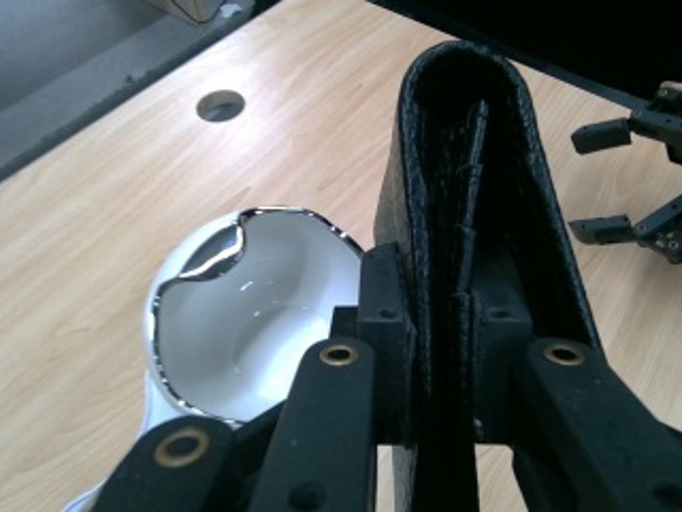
Q: Determine whether the black wallet at x=474, y=182 or the bowl at x=246, y=310 is closer to the camera. Reply in plain English.
A: Going with the black wallet.
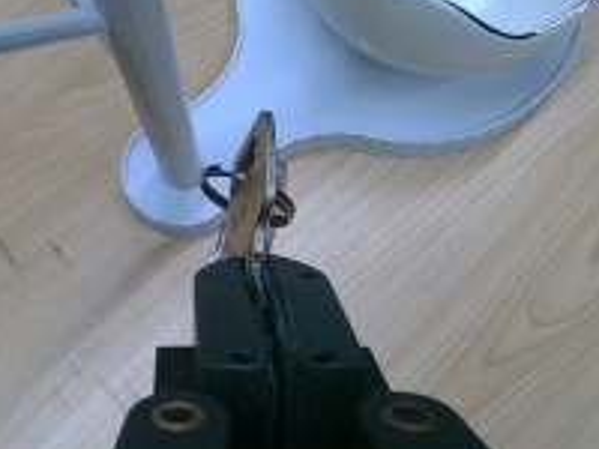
Q: Determine whether the side peg at x=10, y=37 or the surface at x=148, y=130 is closer to the camera. Reply in plain English.
A: Going with the side peg at x=10, y=37.
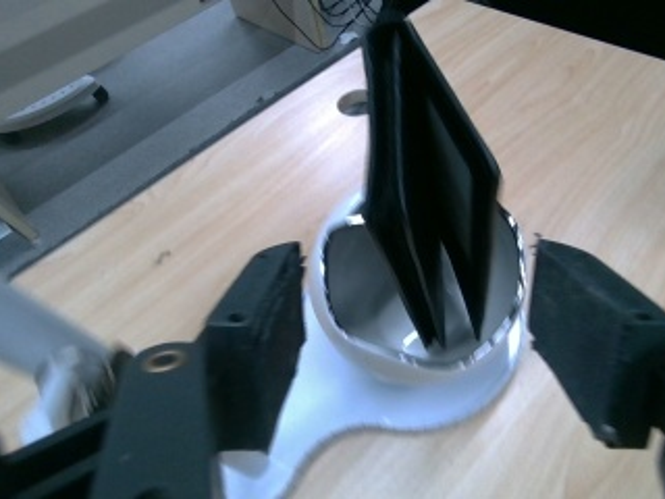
Q: Determine whether the surface at x=651, y=394 or the white bowl at x=420, y=360 is closer to the camera. Reply in plain English.
A: Going with the surface at x=651, y=394.
